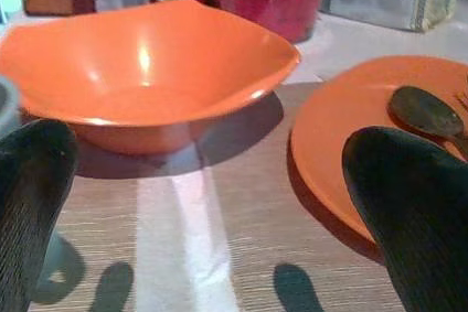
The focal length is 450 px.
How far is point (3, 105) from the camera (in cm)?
19.5
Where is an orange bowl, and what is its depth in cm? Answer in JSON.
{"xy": [139, 78], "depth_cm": 35.4}
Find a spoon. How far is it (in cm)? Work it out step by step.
Pixel: (413, 106)
Edge pixels: (391, 96), (462, 131)
Size in the image = sqrt((462 - 391)^2 + (131 - 96)^2) = 79 px
Real size: about 4.9 cm
Distance = focal length * real size / size in the image = 450 * 4.9 / 79 = 27.9 cm
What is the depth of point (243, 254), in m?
0.21
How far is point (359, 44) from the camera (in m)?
0.45
